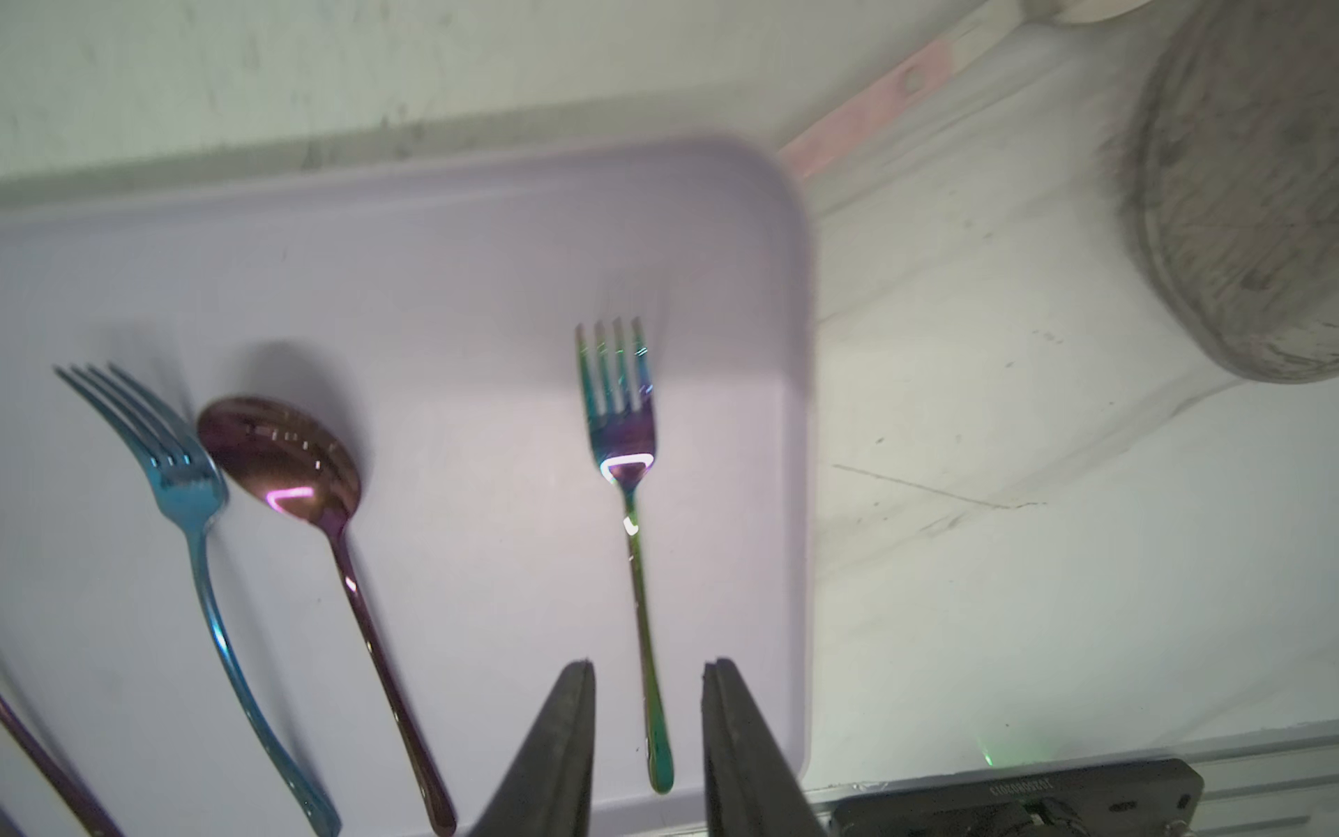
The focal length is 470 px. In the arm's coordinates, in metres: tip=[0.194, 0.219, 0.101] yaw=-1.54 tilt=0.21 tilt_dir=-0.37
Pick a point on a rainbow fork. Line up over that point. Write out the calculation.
Rainbow fork: pixel (624, 443)
Where the gripper would land: (641, 500)
Error right in the image ≈ -0.006 m
Error up in the image ≈ 0.021 m
Image right, in the arm's axes = (cos(yaw), sin(yaw)) = (cos(-1.54), sin(-1.54)) = (0.031, -1.000)
Image up, in the arm's axes = (-sin(yaw), cos(yaw)) = (1.000, 0.031)
Move = error right × image right + error up × image up = -0.006 × (0.031, -1.000) + 0.021 × (1.000, 0.031) = (0.021, 0.007) m
New position = tip + move = (0.194, 0.219) + (0.021, 0.007) = (0.215, 0.226) m
Length of the move = √(0.021² + 0.007²) = 0.022 m
Lined up before moving (within 0.02 m)? 0.022 ≥ 0.02, so no
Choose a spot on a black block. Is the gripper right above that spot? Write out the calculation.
Black block: pixel (1015, 798)
Where the gripper would land: (641, 500)
Error right in the image ≈ 0.196 m
Error up in the image ≈ -0.169 m
Image right, in the arm's axes = (cos(yaw), sin(yaw)) = (cos(-1.54), sin(-1.54)) = (0.031, -1.000)
Image up, in the arm's axes = (-sin(yaw), cos(yaw)) = (1.000, 0.031)
Move = error right × image right + error up × image up = 0.196 × (0.031, -1.000) + (-0.169) × (1.000, 0.031) = (-0.163, -0.201) m
New position = tip + move = (0.194, 0.219) + (-0.163, -0.201) = (0.031, 0.018) m
Length of the move = √((-0.163)² + (-0.201)²) = 0.259 m
Lined up (within 0.02 m)? 0.259 ≥ 0.02, so no
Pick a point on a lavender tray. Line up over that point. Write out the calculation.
Lavender tray: pixel (435, 238)
Where the gripper would land: (641, 500)
Error right in the image ≈ -0.064 m
Error up in the image ≈ 0.085 m
Image right, in the arm's axes = (cos(yaw), sin(yaw)) = (cos(-1.54), sin(-1.54)) = (0.031, -1.000)
Image up, in the arm's axes = (-sin(yaw), cos(yaw)) = (1.000, 0.031)
Move = error right × image right + error up × image up = -0.064 × (0.031, -1.000) + 0.085 × (1.000, 0.031) = (0.083, 0.067) m
New position = tip + move = (0.194, 0.219) + (0.083, 0.067) = (0.277, 0.286) m
Length of the move = √(0.083² + 0.067²) = 0.107 m
Lined up before moving (within 0.02 m)? 0.107 ≥ 0.02, so no
